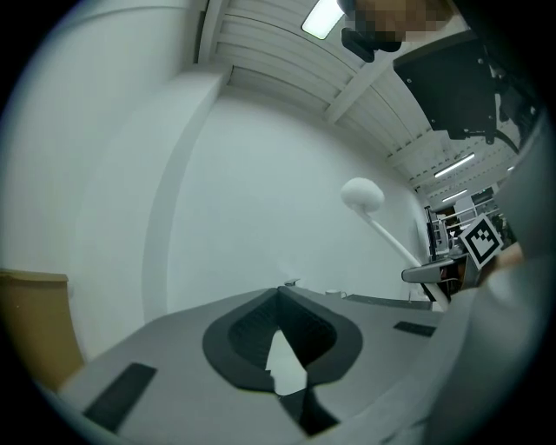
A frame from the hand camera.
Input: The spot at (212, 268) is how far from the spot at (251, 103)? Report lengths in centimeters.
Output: around 132 centimeters
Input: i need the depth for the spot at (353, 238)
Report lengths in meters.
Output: around 0.92 meters
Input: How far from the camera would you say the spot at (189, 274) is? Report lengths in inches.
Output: around 19 inches
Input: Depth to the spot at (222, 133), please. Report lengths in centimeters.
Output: around 73 centimeters
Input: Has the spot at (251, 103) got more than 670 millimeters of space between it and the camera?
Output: yes
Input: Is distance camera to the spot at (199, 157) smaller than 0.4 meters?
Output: no
